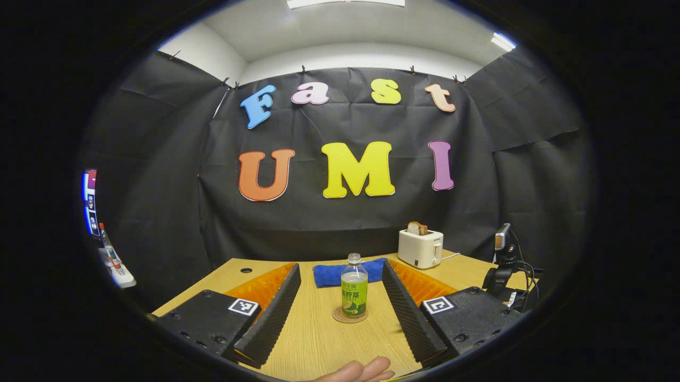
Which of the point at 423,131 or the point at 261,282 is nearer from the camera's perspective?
the point at 261,282

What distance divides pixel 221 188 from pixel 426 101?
122.8 centimetres

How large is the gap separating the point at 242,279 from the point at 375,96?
116.4cm

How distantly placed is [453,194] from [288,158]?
850 millimetres

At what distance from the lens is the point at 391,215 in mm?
725

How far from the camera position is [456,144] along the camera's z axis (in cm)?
71.3

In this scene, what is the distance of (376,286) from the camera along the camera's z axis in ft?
1.495

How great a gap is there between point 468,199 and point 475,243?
0.284 m

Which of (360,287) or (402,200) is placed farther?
(402,200)

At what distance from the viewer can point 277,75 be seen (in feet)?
2.648

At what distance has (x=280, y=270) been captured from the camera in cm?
12.8

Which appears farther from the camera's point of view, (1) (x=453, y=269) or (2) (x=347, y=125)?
(2) (x=347, y=125)

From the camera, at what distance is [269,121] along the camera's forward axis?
0.767m

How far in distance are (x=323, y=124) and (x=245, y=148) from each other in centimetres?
42.1

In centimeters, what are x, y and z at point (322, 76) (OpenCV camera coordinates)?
(-10.4, -80.5, 78.8)

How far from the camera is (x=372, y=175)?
2.413 ft

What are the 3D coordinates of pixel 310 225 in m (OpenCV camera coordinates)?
(-0.125, 0.155, 0.696)

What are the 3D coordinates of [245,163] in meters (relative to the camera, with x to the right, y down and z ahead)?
(-0.464, -0.168, 0.726)

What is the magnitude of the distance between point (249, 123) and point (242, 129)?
53mm

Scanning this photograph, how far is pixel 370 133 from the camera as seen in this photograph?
2.494 ft

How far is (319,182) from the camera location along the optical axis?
2.369 feet

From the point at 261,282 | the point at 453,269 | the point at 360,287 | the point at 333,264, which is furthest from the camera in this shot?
the point at 333,264

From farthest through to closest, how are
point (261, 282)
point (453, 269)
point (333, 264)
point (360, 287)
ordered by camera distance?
1. point (333, 264)
2. point (453, 269)
3. point (360, 287)
4. point (261, 282)
